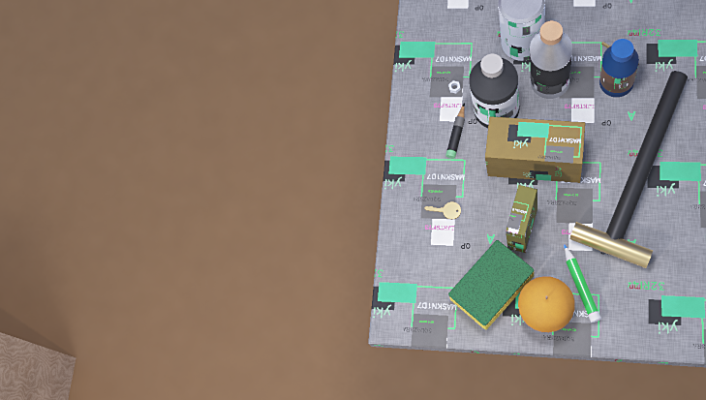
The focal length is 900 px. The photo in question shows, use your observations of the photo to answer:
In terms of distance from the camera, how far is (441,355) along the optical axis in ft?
7.106

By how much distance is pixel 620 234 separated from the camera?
1247 millimetres

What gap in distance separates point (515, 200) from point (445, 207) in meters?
0.136

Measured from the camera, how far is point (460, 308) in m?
1.276

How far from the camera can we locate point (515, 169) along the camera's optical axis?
1290mm

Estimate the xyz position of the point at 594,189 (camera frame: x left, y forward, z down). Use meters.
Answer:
(-0.348, 1.299, -0.015)

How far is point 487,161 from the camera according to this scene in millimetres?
1278

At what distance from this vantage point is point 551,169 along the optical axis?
1269 mm

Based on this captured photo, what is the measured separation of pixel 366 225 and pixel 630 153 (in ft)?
3.539

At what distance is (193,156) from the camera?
2473 millimetres

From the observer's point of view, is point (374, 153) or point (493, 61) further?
point (374, 153)

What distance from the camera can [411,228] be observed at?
1333mm

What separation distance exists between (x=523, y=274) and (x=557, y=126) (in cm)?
21.2

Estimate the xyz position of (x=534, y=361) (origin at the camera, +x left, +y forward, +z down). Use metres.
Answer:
(-0.426, 2.119, 0.380)

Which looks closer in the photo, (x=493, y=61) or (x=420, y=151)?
(x=493, y=61)

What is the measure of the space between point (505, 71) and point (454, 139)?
0.482ft

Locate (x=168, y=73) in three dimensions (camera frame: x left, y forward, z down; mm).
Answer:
(524, 2575, -361)

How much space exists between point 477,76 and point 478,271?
0.897ft

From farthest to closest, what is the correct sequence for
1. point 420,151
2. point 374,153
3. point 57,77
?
point 57,77 → point 374,153 → point 420,151

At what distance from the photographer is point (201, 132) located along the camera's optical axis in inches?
98.11

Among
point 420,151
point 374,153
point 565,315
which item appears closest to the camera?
point 565,315

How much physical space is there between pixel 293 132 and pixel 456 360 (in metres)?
0.753
